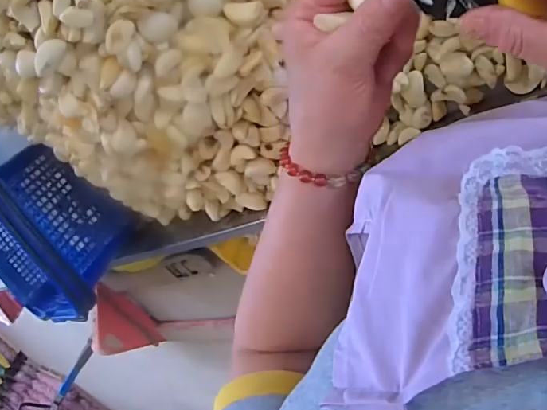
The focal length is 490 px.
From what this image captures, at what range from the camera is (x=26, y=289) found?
2.666 feet

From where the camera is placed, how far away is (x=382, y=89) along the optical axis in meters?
0.282

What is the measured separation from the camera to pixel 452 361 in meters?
0.152

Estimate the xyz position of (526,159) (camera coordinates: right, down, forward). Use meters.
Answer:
(0.129, -0.021, 0.227)

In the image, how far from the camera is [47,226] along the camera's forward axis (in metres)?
0.582

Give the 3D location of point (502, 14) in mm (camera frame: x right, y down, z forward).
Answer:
(104, -86, 195)

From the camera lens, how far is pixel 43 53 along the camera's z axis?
34.1 cm

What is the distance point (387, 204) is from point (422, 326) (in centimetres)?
6.9

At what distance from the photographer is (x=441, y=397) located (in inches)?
6.95

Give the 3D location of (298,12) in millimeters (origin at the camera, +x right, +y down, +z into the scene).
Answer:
(12, -105, 256)

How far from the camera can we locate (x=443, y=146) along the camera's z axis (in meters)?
0.263

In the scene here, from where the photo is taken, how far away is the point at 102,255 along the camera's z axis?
637 mm

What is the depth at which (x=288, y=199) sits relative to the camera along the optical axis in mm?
322
